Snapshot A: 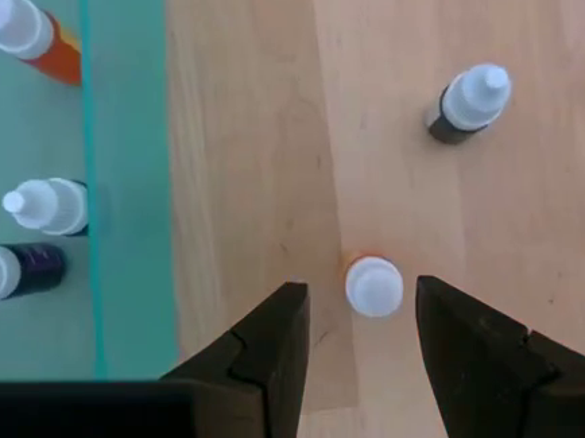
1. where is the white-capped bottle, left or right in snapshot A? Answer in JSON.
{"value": "left"}
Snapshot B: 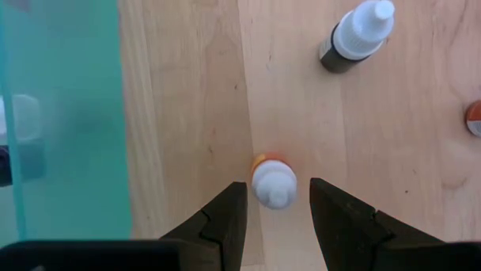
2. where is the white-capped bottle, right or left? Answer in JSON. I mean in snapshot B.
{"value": "right"}
